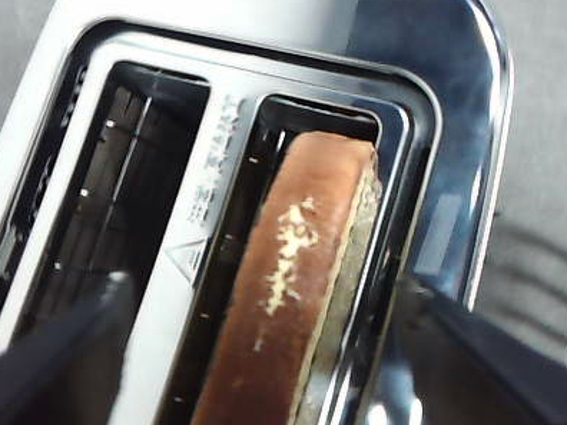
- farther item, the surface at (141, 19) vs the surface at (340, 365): The surface at (141, 19).
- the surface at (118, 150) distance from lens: 22.2 cm.
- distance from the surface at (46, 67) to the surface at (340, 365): 13.9 cm.
